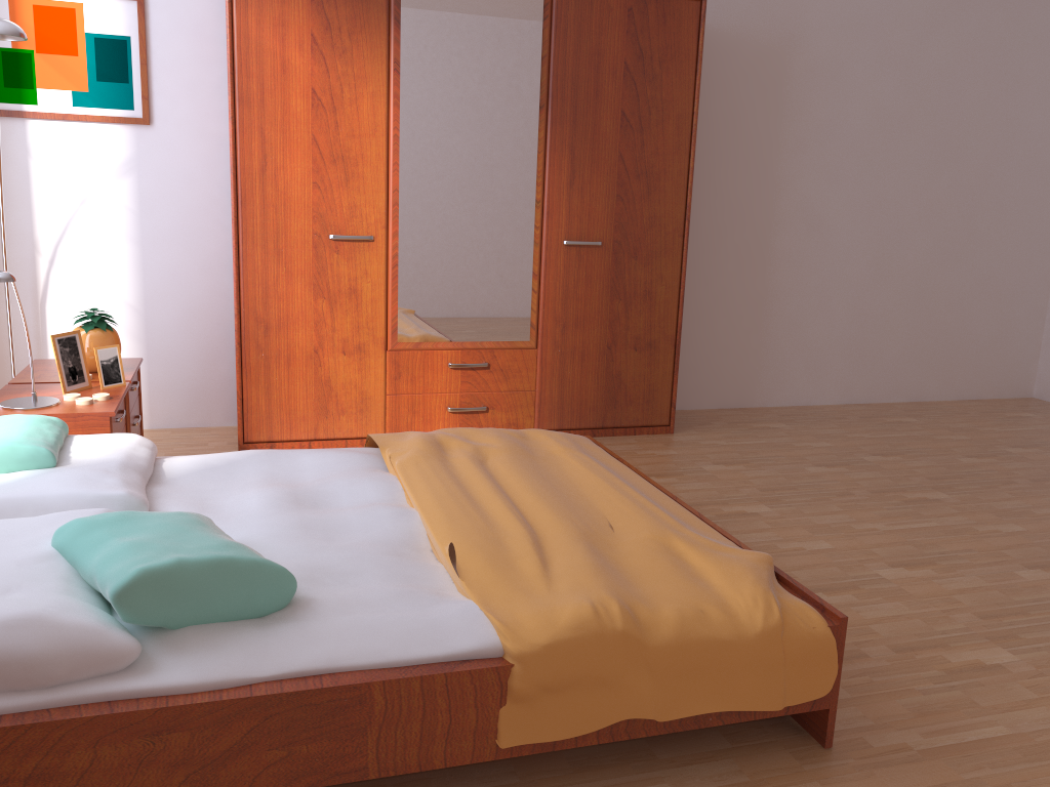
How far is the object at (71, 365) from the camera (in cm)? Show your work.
Edges: (65, 332), (77, 391)
Actual size ≈ 19.3 cm
Apparent size = sqrt((77 - 65)^2 + (391 - 332)^2) = 60 px
Focal length ≈ 910 px
Distance from the camera = focal length * actual size / apparent size = 910 * 19.3 / 60 = 292.7 cm
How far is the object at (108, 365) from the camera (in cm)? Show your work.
Edges: (107, 347), (113, 387)
Actual size ≈ 13.3 cm
Apparent size = sqrt((113 - 107)^2 + (387 - 347)^2) = 40 px
Distance from the camera = focal length * actual size / apparent size = 910 * 13.3 / 40 = 302.6 cm
